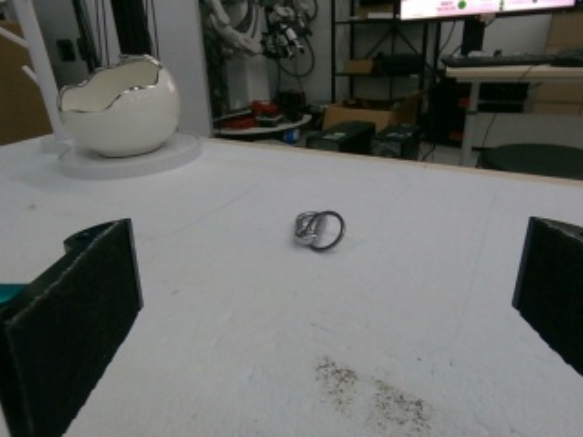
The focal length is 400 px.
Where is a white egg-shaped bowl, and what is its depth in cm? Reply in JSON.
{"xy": [119, 110], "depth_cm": 40.6}
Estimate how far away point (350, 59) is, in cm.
320.0
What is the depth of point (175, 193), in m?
0.372
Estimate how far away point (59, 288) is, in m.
0.064
